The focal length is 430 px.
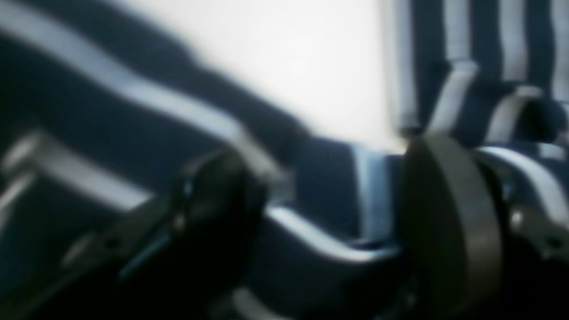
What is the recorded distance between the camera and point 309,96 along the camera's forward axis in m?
0.146

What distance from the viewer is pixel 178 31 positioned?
0.140 metres

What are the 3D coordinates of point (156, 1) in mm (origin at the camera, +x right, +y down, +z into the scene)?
(-38, -47, 141)

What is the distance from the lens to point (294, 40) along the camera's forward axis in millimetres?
146

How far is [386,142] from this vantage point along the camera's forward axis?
0.148 metres

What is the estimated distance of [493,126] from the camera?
0.136 m

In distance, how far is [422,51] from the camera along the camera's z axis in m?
0.150

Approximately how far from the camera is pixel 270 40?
0.475 feet

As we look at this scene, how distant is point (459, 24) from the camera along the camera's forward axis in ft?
0.498

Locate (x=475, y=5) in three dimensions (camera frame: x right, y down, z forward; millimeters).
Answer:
(69, -55, 153)

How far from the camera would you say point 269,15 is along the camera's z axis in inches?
5.71

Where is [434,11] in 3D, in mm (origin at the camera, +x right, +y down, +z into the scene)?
(53, -52, 151)
